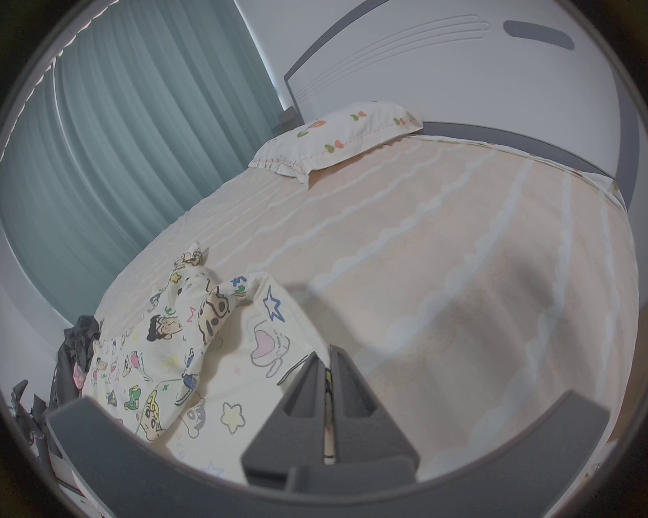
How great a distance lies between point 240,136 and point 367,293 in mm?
1556

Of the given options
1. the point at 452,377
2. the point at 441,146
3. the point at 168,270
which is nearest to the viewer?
the point at 452,377

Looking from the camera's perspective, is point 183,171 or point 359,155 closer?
point 359,155

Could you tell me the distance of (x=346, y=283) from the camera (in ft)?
0.474

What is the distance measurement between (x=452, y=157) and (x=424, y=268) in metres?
0.271

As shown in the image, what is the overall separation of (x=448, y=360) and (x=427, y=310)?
0.115ft

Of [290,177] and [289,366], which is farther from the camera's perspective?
[290,177]

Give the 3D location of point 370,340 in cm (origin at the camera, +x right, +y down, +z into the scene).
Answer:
(3.1, 5.3, 10.6)

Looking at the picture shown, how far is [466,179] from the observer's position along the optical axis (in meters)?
0.187

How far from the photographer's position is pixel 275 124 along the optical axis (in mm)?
1211

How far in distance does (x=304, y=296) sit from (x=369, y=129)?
0.429m

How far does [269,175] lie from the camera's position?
519mm

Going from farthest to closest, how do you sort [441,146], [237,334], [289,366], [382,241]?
[441,146] → [382,241] → [237,334] → [289,366]

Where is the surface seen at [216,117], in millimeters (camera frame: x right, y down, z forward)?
(-796, -1049, 937)

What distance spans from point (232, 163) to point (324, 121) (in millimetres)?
1175

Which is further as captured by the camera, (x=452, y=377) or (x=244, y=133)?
(x=244, y=133)

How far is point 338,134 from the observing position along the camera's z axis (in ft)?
1.112

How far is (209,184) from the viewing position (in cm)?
115.3

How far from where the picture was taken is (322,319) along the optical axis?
12.9cm

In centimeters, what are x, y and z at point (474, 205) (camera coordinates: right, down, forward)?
(16.8, -6.0, 15.1)

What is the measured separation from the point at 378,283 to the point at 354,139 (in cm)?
36.6

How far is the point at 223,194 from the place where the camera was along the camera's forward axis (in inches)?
26.37

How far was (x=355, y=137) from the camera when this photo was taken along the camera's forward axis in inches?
13.77
